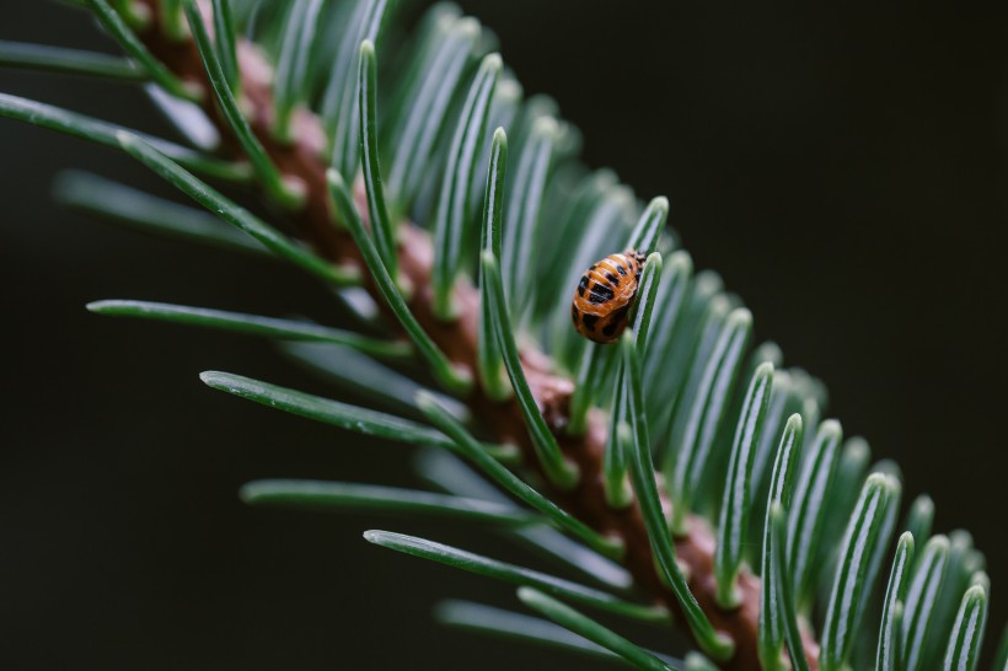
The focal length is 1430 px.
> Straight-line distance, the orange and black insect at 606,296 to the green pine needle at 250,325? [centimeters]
~2.3 cm
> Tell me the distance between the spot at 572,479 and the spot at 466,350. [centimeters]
~1.2 cm
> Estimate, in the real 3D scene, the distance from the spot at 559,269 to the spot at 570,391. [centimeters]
~1.9 cm
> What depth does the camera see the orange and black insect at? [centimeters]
~9.2 cm
